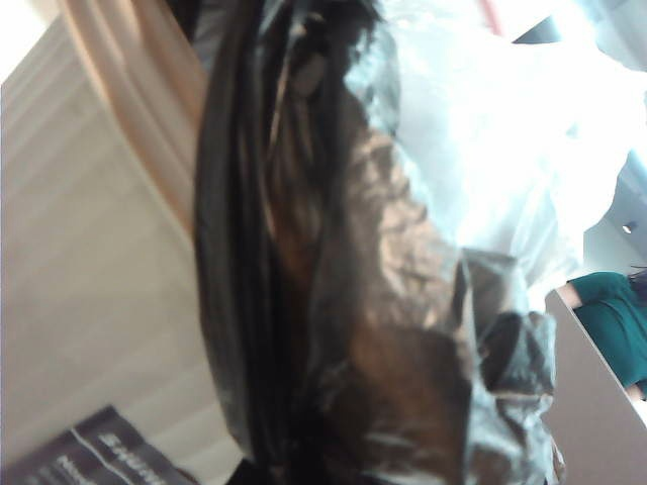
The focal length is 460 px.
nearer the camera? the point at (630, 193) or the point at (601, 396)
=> The point at (601, 396)
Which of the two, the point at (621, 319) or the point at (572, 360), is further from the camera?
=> The point at (621, 319)
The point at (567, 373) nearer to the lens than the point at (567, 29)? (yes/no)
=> Yes
